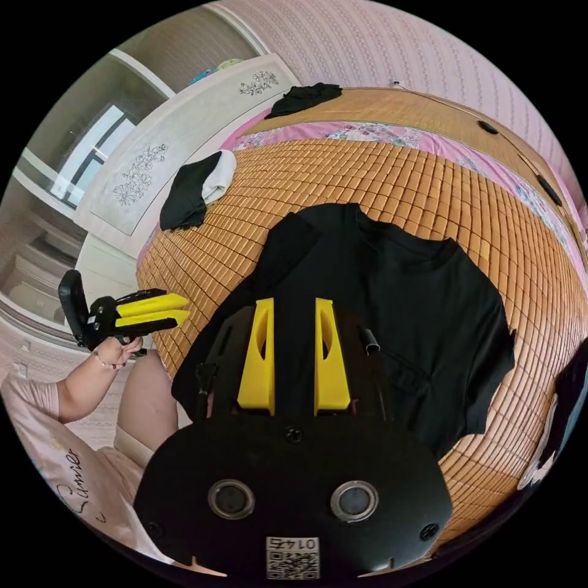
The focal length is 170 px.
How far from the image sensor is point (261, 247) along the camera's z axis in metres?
0.317

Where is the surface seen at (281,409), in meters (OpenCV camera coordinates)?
(-0.020, 0.147, 0.205)

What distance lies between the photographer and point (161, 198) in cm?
64.8

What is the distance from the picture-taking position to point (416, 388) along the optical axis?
0.504ft

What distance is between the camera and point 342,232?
253 millimetres

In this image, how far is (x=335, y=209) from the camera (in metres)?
0.270

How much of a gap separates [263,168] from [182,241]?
33.7cm

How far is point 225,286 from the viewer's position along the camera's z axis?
31.9 cm

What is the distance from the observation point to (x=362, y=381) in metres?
0.064

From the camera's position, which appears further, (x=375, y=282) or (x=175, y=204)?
(x=175, y=204)

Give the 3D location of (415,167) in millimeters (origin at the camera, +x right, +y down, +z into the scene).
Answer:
(248, -275, 236)

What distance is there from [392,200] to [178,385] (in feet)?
1.834

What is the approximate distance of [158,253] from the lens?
1.763 feet

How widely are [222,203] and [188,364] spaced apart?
43.9 cm

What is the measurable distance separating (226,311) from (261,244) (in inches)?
5.61

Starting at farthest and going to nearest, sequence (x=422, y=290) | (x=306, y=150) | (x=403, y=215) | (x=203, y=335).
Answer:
(x=306, y=150) > (x=203, y=335) > (x=403, y=215) > (x=422, y=290)

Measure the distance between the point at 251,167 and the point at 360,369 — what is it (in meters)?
0.635

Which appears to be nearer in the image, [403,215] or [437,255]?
[437,255]

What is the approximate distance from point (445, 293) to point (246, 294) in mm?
302

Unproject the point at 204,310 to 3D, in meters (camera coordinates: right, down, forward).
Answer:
(-0.186, 0.019, 0.322)

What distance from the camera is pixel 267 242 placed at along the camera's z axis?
0.305 meters

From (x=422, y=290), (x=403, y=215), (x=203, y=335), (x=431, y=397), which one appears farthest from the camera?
(x=203, y=335)

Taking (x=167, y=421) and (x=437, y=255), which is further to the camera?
(x=167, y=421)
